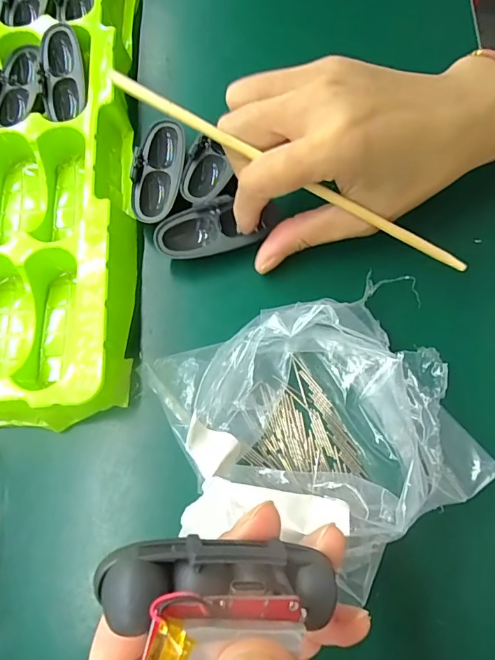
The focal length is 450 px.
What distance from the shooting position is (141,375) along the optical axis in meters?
0.23

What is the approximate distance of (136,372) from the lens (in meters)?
0.23

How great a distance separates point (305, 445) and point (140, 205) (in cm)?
15.6

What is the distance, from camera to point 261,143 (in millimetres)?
211

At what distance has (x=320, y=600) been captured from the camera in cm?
11.9

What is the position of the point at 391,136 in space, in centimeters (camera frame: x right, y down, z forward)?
(6.1, -8.2, 19.1)

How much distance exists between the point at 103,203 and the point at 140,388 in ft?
0.32

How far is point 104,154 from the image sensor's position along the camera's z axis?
0.25 m

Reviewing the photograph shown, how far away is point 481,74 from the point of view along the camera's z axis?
0.22 metres

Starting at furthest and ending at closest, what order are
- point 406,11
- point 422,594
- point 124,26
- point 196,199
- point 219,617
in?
point 406,11, point 124,26, point 196,199, point 422,594, point 219,617

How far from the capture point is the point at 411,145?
0.644ft

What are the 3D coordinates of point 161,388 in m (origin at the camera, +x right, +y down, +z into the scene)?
(-0.044, 0.030, 0.230)

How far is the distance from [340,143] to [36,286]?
16.3 cm

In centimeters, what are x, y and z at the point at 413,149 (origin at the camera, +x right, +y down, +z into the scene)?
(7.3, -7.9, 19.8)

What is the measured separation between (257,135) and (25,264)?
13.0 centimetres

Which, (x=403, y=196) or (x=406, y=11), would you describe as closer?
(x=403, y=196)

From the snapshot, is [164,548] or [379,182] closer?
[164,548]

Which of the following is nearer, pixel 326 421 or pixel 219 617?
pixel 219 617

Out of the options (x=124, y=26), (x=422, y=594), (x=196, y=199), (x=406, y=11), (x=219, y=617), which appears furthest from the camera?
(x=406, y=11)

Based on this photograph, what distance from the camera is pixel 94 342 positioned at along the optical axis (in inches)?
8.13

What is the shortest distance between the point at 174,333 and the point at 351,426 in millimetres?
104

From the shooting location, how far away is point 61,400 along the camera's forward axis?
198 millimetres

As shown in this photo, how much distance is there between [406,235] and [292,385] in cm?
9.4
